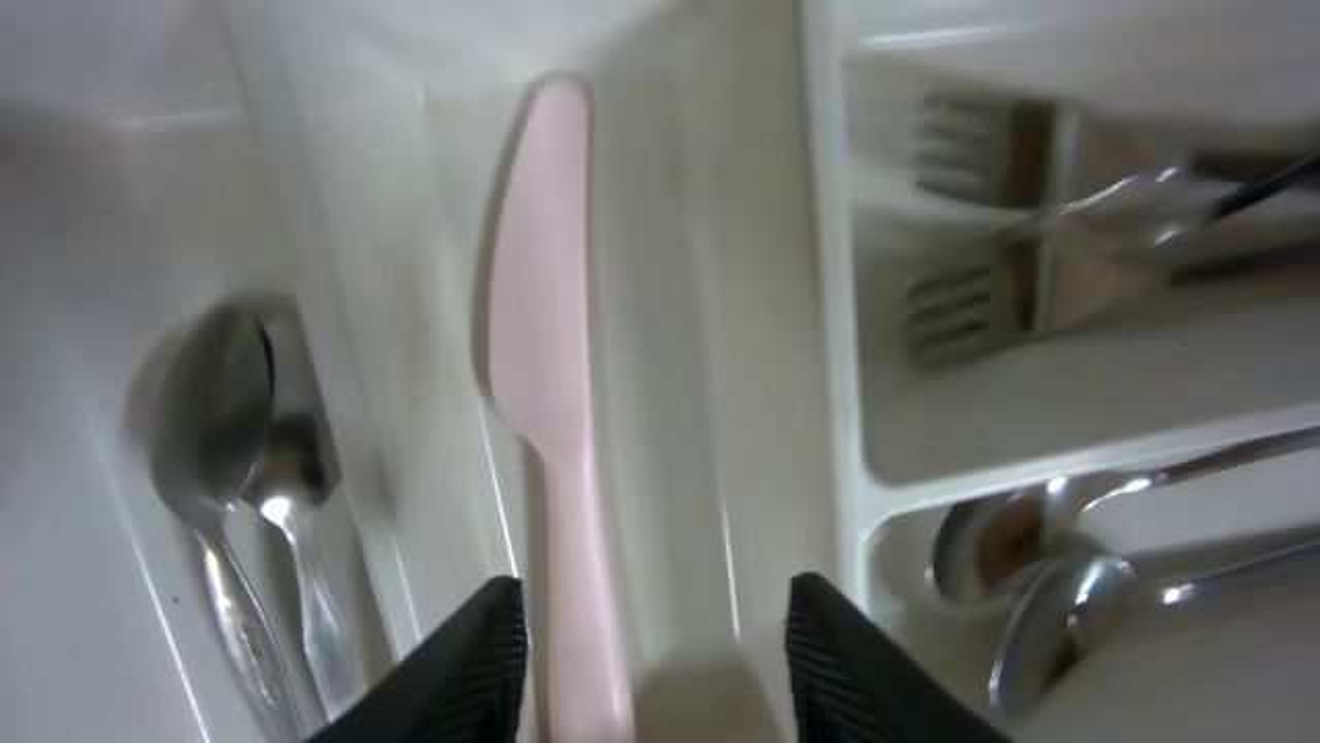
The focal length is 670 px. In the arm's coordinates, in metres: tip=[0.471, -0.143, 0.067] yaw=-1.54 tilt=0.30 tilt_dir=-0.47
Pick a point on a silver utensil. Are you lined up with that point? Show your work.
Silver utensil: pixel (1001, 533)
Going straight down, the gripper lands at: (616, 455)
Offset right in the picture ≈ 0.095 m
Offset up in the picture ≈ -0.020 m
Picture right, in the arm's axes = (cos(yaw), sin(yaw)) = (cos(-1.54), sin(-1.54)) = (0.031, -1.000)
Picture up, in the arm's axes = (-sin(yaw), cos(yaw)) = (1.000, 0.031)
Move = offset right × picture right + offset up × picture up = 0.095 × (0.031, -1.000) + (-0.020) × (1.000, 0.031) = (-0.017, -0.096) m
New position = tip + move = (0.471, -0.143) + (-0.017, -0.096) = (0.454, -0.239) m
Length of the move = √((-0.017)² + (-0.096)²) = 0.097 m
Lined up (within 0.02 m)? 0.097 ≥ 0.02, so no
